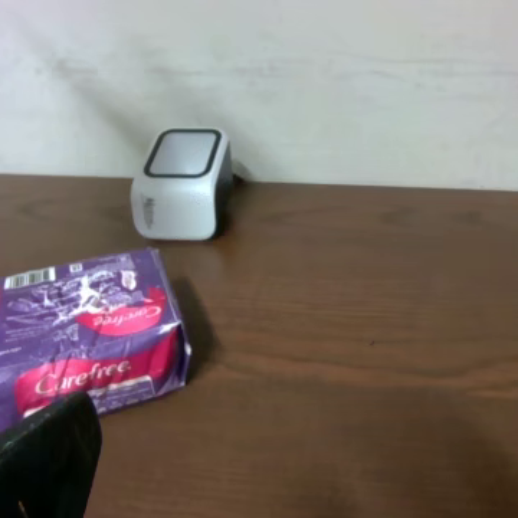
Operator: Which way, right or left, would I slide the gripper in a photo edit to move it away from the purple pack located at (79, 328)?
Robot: right
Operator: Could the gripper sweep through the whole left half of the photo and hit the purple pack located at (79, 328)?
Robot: yes
